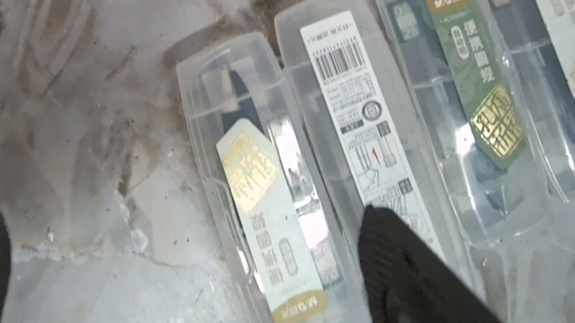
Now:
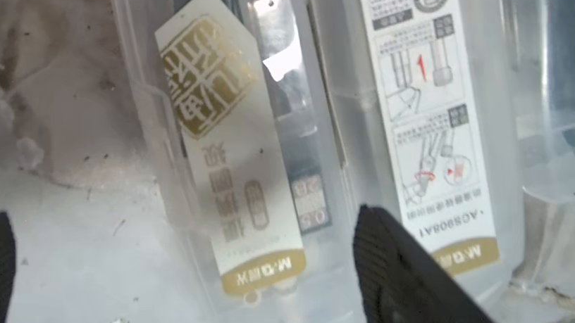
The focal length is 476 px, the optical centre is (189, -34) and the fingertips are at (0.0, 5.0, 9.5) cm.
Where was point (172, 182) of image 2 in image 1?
[234, 249]
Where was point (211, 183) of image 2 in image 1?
[258, 242]
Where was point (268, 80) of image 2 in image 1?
[285, 172]
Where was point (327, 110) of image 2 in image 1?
[324, 190]
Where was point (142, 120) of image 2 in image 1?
[211, 206]
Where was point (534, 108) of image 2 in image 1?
[461, 182]
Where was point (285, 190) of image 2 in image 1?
[305, 246]
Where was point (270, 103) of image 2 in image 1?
[288, 187]
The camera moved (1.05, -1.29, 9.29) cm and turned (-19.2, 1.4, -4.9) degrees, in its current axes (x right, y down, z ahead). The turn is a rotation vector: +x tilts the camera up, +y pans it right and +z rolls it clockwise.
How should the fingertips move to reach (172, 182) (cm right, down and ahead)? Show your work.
In image 1: (234, 249)
Lens distortion: small, but non-square pixels can throw off triangulation
Depth ~ 12.2 cm
Right of the camera ~ -0.4 cm
Down from the camera ~ 5.2 cm
Offset = (right, down, depth) - fingertips = (-0.4, 5.2, 12.2) - (0.0, 5.0, 9.5) = (-0.4, 0.2, 2.7) cm
Is that point where the fingertips would close? no
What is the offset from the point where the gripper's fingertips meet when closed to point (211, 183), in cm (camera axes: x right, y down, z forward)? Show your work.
In image 1: (258, 242)
Lens distortion: small, but non-square pixels can throw off triangulation
Depth ~ 11.5 cm
Right of the camera ~ 0.5 cm
Down from the camera ~ 4.9 cm
Offset = (right, down, depth) - fingertips = (0.5, 4.9, 11.5) - (0.0, 5.0, 9.5) = (0.5, -0.1, 2.0) cm
Is that point where the fingertips would close? no
